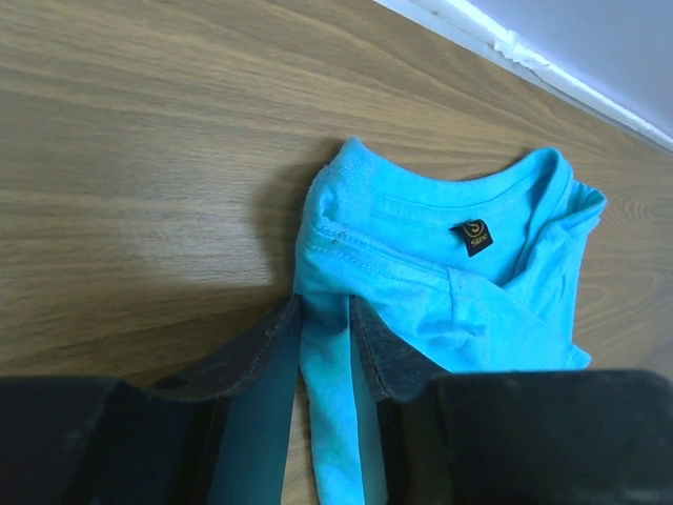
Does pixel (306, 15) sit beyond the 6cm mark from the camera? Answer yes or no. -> yes
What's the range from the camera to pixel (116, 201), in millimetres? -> 111mm from the camera.
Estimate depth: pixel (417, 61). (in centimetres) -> It's 17.6cm away.
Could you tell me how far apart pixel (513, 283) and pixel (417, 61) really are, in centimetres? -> approx 13.0cm
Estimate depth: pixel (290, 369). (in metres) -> Somewhere near 0.131m.
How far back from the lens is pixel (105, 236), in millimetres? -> Pixel (105, 236) sits about 111mm away.
